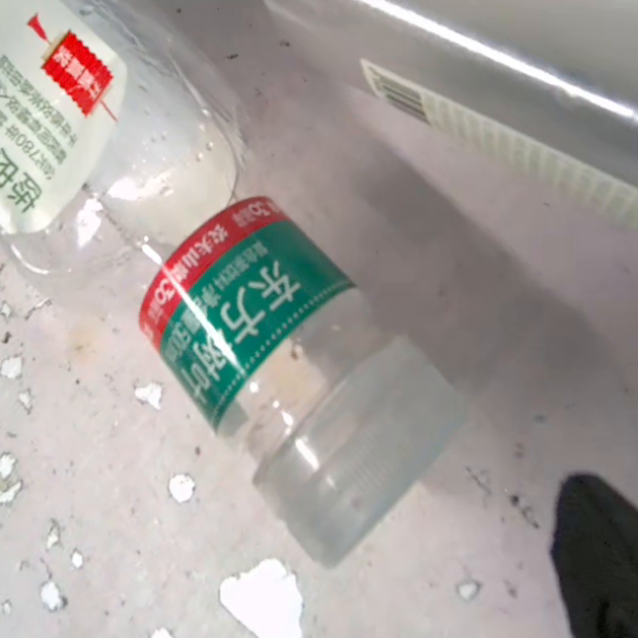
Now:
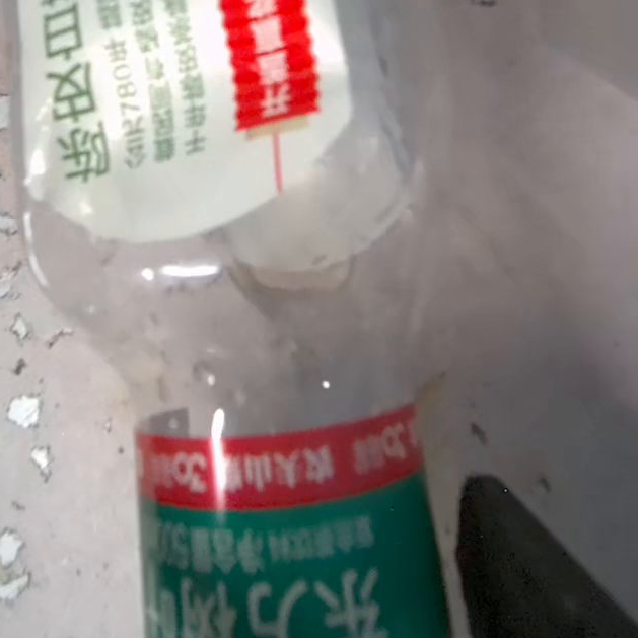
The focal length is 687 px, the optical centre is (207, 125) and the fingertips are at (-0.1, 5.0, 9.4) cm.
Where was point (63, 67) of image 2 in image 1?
out of view
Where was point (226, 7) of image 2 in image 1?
[51, 71]
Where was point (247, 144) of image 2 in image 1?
[93, 117]
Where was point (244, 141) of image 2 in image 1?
[91, 117]
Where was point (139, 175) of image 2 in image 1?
[55, 178]
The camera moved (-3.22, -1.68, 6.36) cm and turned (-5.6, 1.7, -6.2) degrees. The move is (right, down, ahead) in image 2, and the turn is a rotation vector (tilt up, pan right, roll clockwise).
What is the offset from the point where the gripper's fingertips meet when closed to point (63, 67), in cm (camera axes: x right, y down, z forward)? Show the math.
Same point in image 1: out of view, so can't triangulate
Estimated depth ≈ 9.0 cm
Right of the camera = (x - centre x) · depth / focal length = (63 - 207) · 9.0 / 687 = -1.9 cm
Down from the camera = (y - centre y) · depth / focal length = (67 - 125) · 9.0 / 687 = -0.8 cm
From the fingertips = (right, down, depth) - fingertips = (-1.9, -0.8, 9.0) - (-0.1, 5.0, 9.4) = (-1.8, -5.8, -0.4) cm
Between the fingers? no
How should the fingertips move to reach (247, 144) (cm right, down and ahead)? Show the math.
Same point in image 1: (93, 117)
Lens distortion: small
With the camera's turn undone = (93, 117) rotated by (5.6, -1.7, 6.2) degrees = (76, 36)
Parallax in x = 76 - 247 = -171 px
Pixels from centre = 76 - 207 = -131 px
Depth = (focal length · move right - pixels from centre · move ahead) / parallax = (687 · (-3.22) - (-131) · 6.36) / (-171) = (-2212.14 - (-833.16)) / (-171) = -1378.98 / (-171) = 8.1 cm
Right of the camera = (x - centre x) · depth / focal length = (247 - 207) · 8.1 / 687 = 0.5 cm
Down from the camera = (y - centre y) · depth / focal length = (144 - 125) · 8.1 / 687 = 0.2 cm
From the fingertips = (right, down, depth) - fingertips = (0.5, 0.2, 8.1) - (-0.1, 5.0, 9.4) = (0.6, -4.8, -1.3) cm
Between the fingers? no
